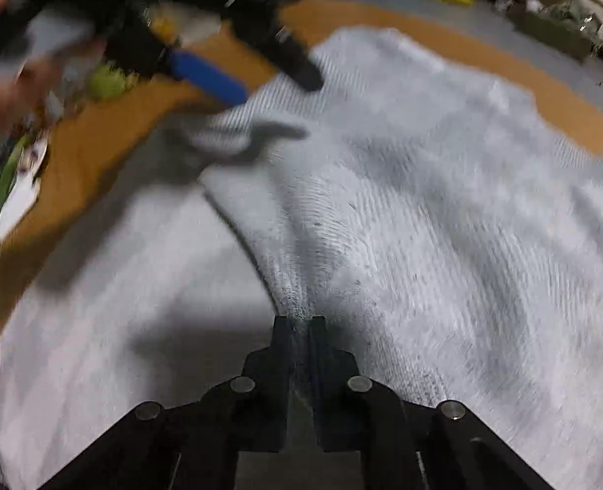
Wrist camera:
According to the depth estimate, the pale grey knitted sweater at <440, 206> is 131 mm from the camera.
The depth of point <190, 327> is 142 mm.
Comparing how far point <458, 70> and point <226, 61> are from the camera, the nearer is point <458, 70>.
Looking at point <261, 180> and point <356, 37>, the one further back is point <356, 37>.
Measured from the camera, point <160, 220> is 180 mm away.
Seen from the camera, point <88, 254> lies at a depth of 180 mm.
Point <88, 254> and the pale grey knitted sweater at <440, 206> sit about 225 mm from each other.
